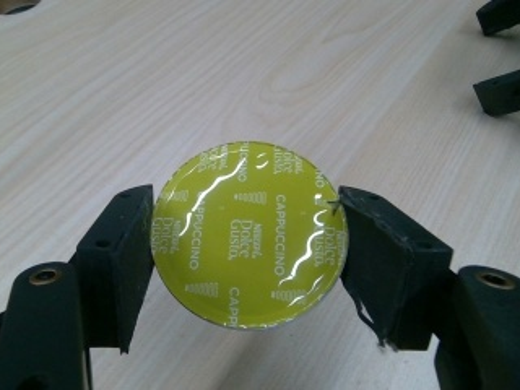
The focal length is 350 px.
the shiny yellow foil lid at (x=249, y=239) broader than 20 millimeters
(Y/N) Y
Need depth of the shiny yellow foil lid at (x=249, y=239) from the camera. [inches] roughly 3.3 inches
